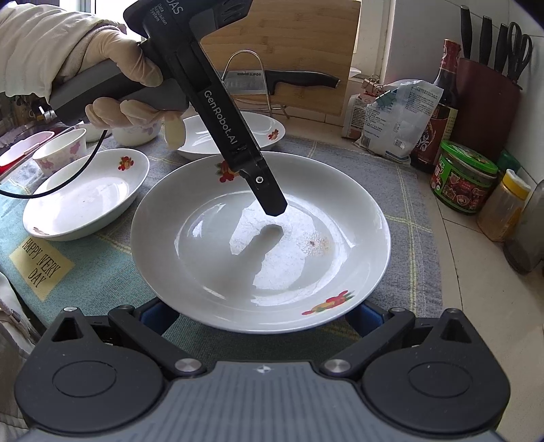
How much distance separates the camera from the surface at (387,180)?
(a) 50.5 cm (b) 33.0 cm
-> (b)
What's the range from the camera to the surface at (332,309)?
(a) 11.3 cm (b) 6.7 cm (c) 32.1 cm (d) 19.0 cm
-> (a)
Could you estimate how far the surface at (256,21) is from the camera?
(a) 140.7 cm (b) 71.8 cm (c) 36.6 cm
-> (c)
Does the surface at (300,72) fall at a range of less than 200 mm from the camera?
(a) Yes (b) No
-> (b)
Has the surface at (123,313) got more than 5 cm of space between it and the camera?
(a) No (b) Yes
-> (b)
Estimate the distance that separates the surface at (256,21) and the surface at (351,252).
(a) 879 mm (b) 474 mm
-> (b)
